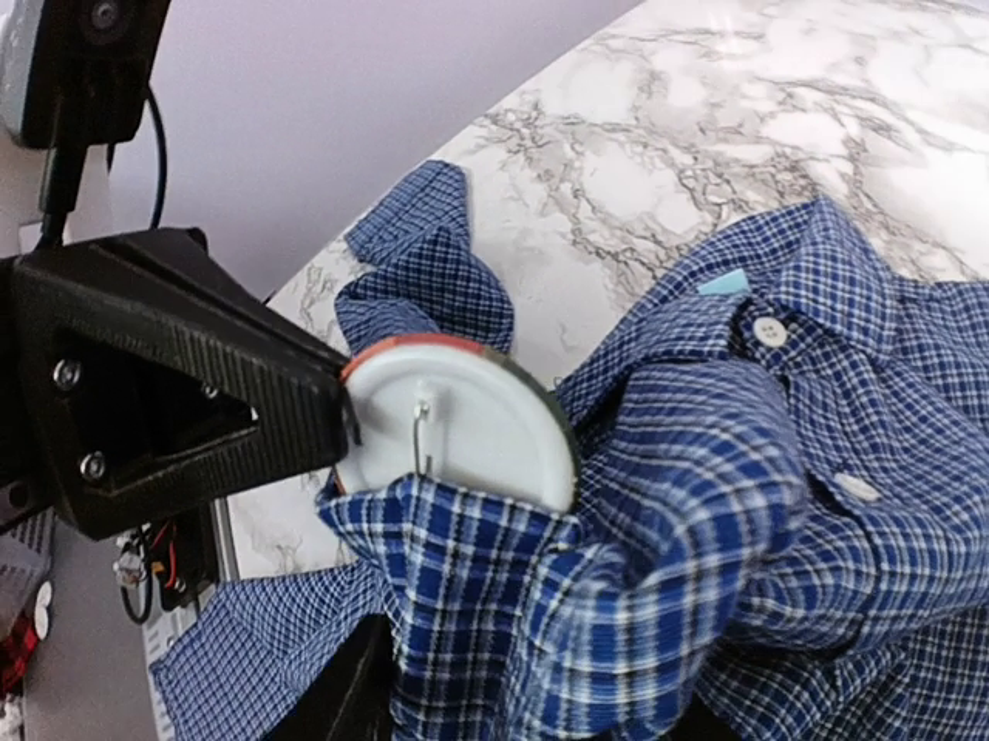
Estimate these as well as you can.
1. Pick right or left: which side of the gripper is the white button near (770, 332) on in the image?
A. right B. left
A. right
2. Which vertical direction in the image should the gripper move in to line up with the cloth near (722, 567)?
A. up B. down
A. up
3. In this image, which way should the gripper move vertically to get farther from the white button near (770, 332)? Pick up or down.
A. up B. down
B. down
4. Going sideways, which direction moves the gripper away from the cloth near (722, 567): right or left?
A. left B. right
A. left
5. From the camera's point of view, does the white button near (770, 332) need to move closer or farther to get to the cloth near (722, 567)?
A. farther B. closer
B. closer
